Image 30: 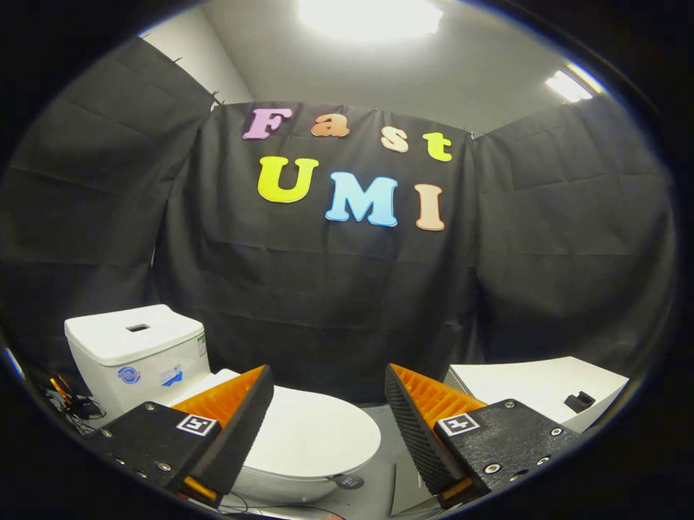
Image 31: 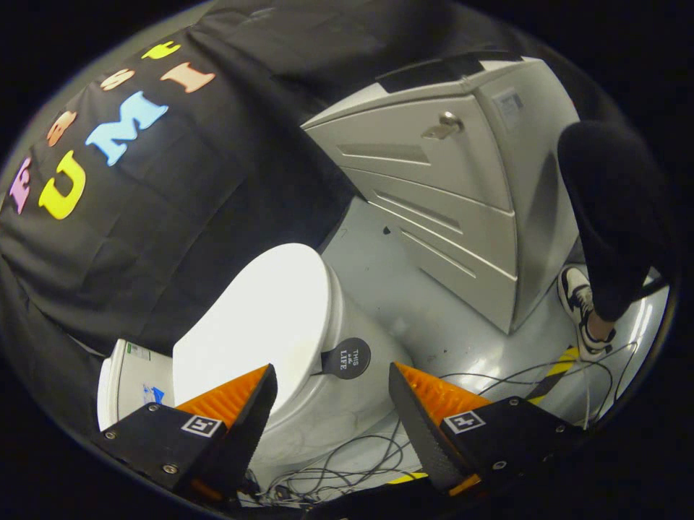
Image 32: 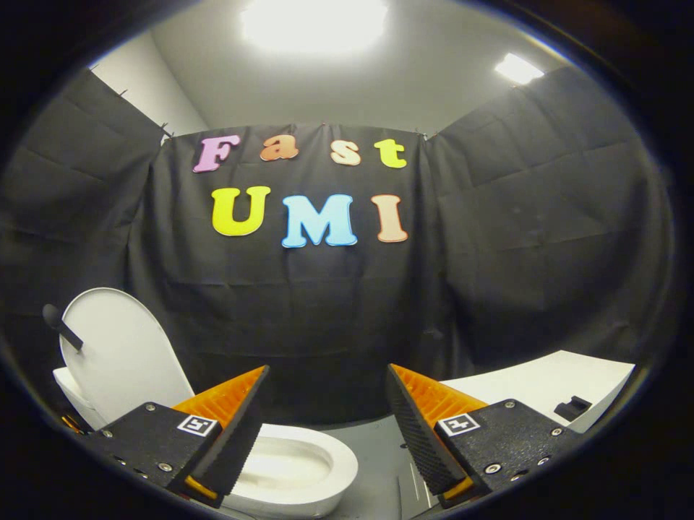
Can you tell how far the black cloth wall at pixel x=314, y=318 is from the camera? 41.5 inches
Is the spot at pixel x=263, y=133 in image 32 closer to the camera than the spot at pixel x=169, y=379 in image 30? nope
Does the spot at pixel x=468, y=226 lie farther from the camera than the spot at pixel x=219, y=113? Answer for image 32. nope
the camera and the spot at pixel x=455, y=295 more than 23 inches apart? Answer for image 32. yep
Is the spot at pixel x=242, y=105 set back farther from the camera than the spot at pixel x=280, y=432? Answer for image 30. yep
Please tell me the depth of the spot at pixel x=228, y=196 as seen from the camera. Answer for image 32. 43.7 inches
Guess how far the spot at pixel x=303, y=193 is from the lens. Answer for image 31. 43.8 inches
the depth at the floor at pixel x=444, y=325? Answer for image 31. 23.3 inches
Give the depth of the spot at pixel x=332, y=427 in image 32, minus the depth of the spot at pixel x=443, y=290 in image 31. 13.6 inches
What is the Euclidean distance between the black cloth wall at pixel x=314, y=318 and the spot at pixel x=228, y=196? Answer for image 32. 33.4 inches
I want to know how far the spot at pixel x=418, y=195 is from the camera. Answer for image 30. 48.2 inches
